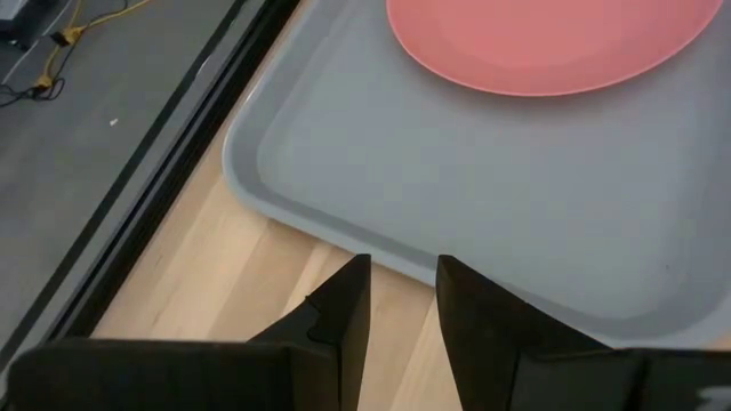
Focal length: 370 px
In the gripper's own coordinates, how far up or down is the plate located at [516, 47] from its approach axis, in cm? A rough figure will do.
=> The gripper should go 8 centimeters up.
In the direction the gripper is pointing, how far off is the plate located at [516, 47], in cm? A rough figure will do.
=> About 23 centimeters.
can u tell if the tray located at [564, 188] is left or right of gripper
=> For the tray located at [564, 188], it's right.
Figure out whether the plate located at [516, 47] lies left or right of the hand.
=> Easy: right.
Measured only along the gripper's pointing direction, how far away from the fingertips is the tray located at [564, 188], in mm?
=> Approximately 149 millimeters.
